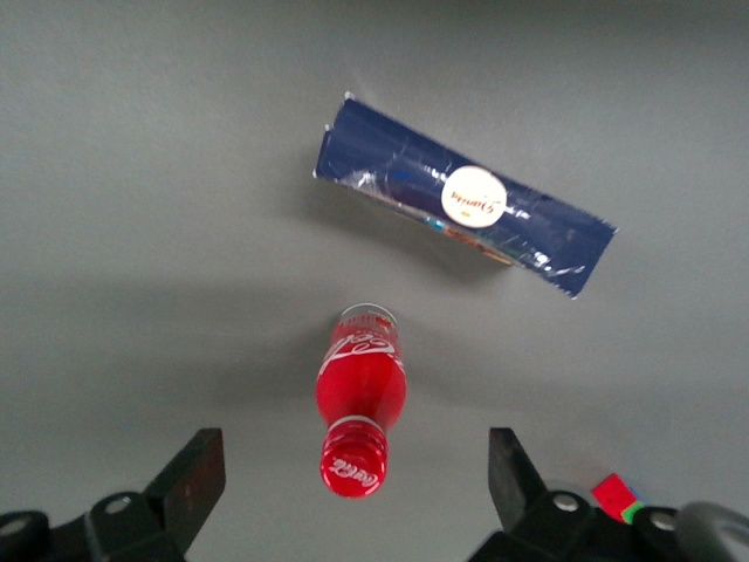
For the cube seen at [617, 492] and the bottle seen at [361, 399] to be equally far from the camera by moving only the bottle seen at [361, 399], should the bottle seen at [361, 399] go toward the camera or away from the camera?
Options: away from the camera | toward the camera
away from the camera

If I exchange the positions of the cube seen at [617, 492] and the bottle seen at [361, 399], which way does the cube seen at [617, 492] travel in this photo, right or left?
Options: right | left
left

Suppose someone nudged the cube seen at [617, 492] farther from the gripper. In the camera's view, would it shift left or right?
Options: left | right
right

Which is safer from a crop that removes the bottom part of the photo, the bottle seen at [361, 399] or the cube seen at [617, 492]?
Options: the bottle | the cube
the bottle

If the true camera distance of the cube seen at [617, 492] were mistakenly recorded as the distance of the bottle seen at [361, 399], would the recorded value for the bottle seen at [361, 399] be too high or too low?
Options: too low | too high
too high

